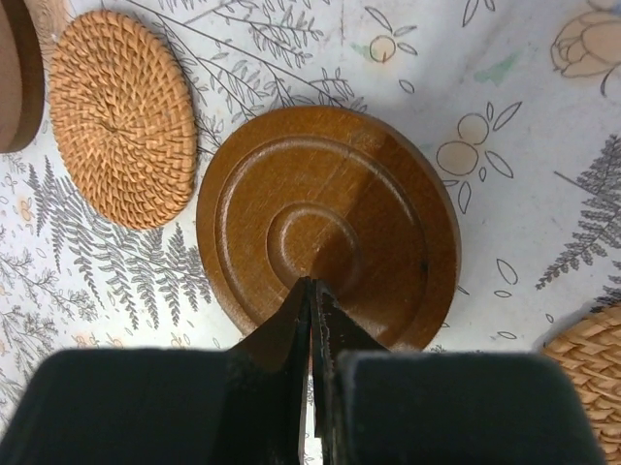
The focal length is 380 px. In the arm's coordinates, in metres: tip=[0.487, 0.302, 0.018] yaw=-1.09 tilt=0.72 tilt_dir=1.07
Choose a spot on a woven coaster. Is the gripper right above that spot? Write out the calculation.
Woven coaster: pixel (121, 113)
Going straight down, the gripper lands at: (322, 275)
Offset right in the picture ≈ -0.099 m
Offset up in the picture ≈ 0.066 m
Picture right, in the arm's axes = (cos(yaw), sin(yaw)) = (cos(-1.09), sin(-1.09)) = (0.462, -0.887)
Picture up, in the arm's axes = (-sin(yaw), cos(yaw)) = (0.887, 0.462)
Move = offset right · picture right + offset up · picture up = -0.099 · (0.462, -0.887) + 0.066 · (0.887, 0.462) = (0.013, 0.118) m
Goal = tip + move = (0.487, 0.302) + (0.013, 0.118) = (0.500, 0.420) m
Distance to move = √(0.013² + 0.118²) = 0.119 m
Lined up (within 0.02 m)? 0.119 ≥ 0.02, so no
